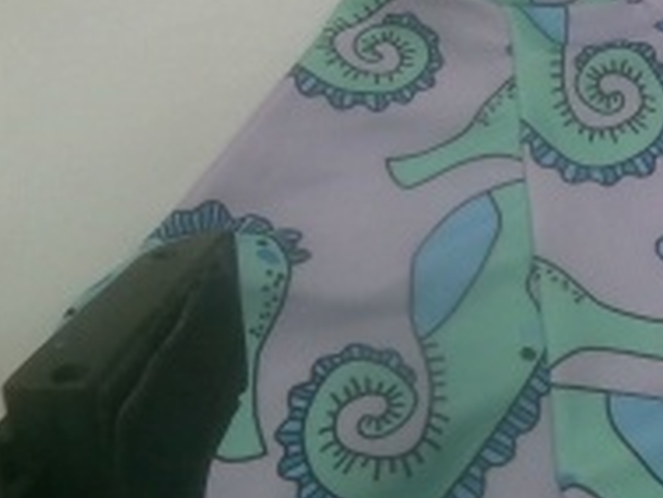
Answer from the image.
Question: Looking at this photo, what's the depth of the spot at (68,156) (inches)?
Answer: Looks like 7.5 inches.

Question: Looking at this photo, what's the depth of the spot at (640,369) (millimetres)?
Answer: About 148 millimetres.

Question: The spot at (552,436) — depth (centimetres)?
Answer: Roughly 14.4 centimetres from the viewpoint.

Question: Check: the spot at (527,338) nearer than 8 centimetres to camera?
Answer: nope

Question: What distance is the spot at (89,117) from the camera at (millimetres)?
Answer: Maybe 196 millimetres.

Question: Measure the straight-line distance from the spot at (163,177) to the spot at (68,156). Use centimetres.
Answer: Around 2.4 centimetres, point to point.

